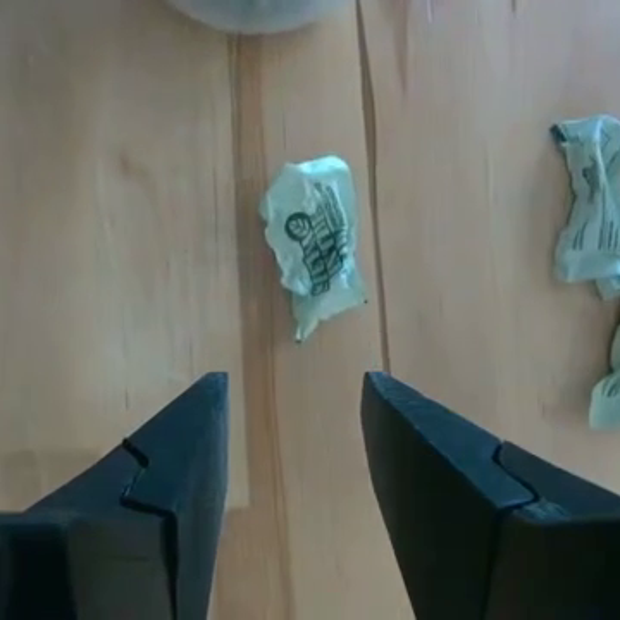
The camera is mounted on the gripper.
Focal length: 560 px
Distance from the end of the fingers to the pale green sachet near (310,204), please. I need it in mm. 75
